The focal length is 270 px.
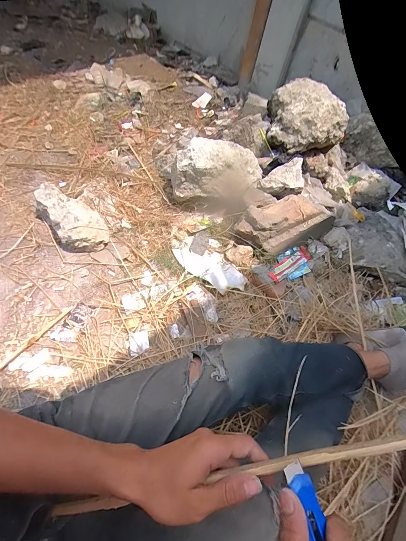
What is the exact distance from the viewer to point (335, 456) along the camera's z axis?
0.806ft

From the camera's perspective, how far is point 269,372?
1.678 feet

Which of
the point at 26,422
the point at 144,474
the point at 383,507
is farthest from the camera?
the point at 383,507

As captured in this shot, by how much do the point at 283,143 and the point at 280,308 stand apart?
735 millimetres

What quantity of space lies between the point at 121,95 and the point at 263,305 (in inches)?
53.68

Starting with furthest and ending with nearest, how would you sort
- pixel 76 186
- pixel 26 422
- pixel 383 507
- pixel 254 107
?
pixel 254 107 → pixel 76 186 → pixel 383 507 → pixel 26 422

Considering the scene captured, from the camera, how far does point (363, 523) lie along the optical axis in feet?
1.99

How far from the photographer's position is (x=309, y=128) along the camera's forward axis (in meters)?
1.09

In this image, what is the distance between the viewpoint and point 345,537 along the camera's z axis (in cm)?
20.6

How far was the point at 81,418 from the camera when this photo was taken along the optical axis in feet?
1.37

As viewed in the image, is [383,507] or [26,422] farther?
[383,507]

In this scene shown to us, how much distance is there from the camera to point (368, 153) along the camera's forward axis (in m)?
1.29

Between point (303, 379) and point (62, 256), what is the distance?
2.784 ft

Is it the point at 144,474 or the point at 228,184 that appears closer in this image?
the point at 144,474

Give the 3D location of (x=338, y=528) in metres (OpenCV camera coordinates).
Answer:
(0.107, 0.203, 0.213)

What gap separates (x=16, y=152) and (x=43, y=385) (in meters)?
0.97

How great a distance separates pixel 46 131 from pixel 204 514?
58.45 inches

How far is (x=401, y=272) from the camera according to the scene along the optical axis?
0.98m

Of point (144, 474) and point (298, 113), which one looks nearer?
point (144, 474)

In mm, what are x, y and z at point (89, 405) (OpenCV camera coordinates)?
(-180, 215, 432)

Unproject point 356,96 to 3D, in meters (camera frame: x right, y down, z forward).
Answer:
(0.718, -0.811, 1.267)

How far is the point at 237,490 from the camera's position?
0.842 ft

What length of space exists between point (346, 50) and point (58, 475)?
1.73 meters
